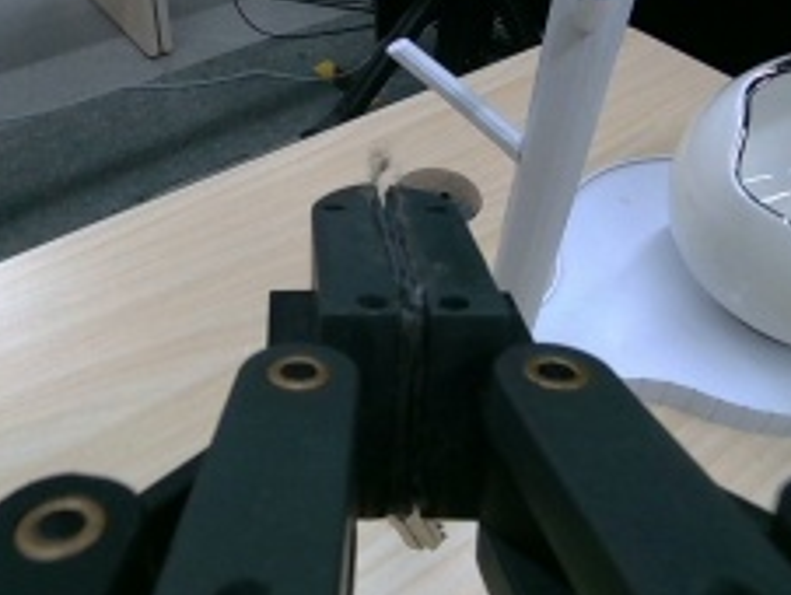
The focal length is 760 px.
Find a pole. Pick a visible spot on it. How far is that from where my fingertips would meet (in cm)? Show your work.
Where the fingertips would meet: pixel (383, 246), depth ≈ 11.4 cm
Pole: pixel (582, 61), depth ≈ 20.5 cm
Forward = object depth - fingertip depth = 20.5 - 11.4 = 9.1 cm
Right of the fingertips ≈ 6.2 cm
Down from the fingertips ≈ -4.4 cm
Total distance = sqrt(forward^2 + right^2 + down^2) = sqrt(9.1^2 + 6.2^2 + (-4.4)^2) = 11.9 cm
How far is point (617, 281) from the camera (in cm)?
35.8
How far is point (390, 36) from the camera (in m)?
1.475
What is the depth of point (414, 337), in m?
0.083
